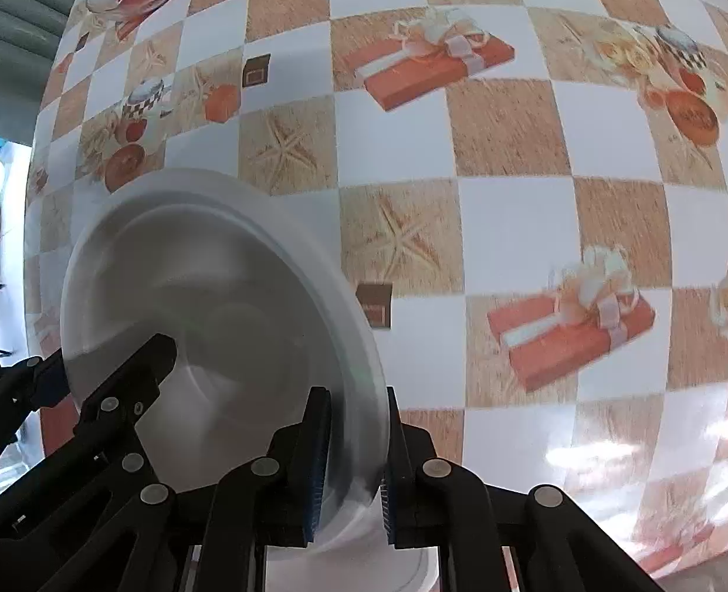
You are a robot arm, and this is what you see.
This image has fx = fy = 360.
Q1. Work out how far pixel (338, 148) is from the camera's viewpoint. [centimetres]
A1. 19.5

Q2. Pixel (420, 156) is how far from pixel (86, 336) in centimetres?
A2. 18.2

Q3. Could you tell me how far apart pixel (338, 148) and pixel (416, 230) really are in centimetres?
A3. 6.6

